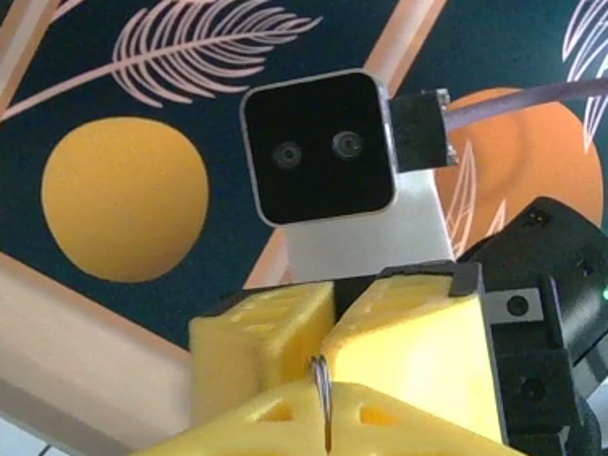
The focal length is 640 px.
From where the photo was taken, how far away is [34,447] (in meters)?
0.613

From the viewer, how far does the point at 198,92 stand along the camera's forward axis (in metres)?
0.663

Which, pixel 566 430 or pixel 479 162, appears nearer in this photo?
pixel 566 430

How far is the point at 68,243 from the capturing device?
0.688 metres

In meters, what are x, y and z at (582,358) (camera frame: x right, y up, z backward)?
(0.107, -0.050, -0.247)

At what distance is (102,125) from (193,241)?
15.5 centimetres

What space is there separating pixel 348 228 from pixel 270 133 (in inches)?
1.48

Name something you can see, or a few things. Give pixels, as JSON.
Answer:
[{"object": "pale silvery oval wire keyring", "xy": [320, 377]}]

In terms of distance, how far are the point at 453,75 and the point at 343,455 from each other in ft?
2.066

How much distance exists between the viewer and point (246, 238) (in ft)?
2.251

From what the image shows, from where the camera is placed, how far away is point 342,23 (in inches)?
25.55

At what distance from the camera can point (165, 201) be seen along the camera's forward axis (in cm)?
68.1

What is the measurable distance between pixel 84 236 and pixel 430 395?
0.633m

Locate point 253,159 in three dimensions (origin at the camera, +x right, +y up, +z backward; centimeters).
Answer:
(-1.5, 2.1, -19.0)

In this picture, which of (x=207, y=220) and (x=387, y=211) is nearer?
(x=387, y=211)

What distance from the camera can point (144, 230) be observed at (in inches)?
27.00

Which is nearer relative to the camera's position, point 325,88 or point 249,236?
point 325,88

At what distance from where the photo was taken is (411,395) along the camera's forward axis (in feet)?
0.350
